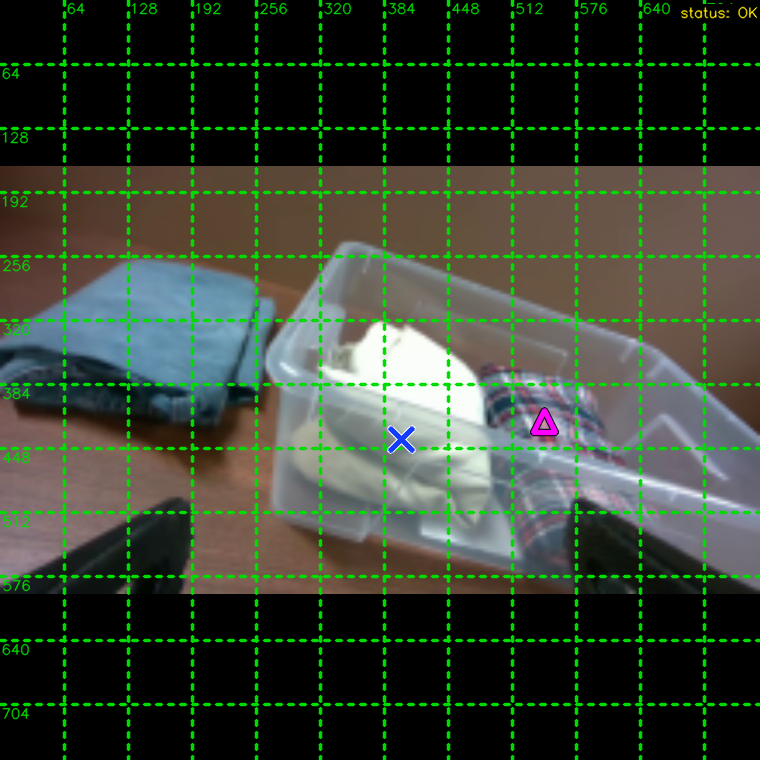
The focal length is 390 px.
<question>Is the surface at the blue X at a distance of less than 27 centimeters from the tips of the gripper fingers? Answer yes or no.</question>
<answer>Yes</answer>
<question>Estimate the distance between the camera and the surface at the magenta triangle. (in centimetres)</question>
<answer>35.3 centimeters</answer>
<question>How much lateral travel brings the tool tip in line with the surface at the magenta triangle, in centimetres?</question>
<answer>Right by 15.0 centimeters</answer>
